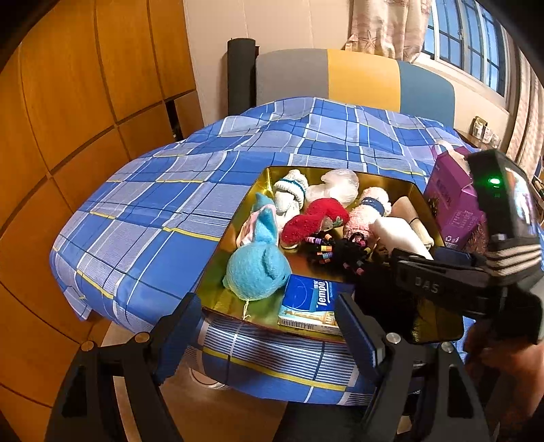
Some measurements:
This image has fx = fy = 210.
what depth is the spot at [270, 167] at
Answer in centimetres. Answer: 35.7
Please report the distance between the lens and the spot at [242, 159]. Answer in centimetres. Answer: 48.5
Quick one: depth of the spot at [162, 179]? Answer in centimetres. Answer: 49.2
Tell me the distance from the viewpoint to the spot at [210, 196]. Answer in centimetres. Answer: 40.1
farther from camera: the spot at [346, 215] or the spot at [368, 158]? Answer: spot at [368, 158]
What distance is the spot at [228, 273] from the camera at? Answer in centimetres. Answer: 21.2
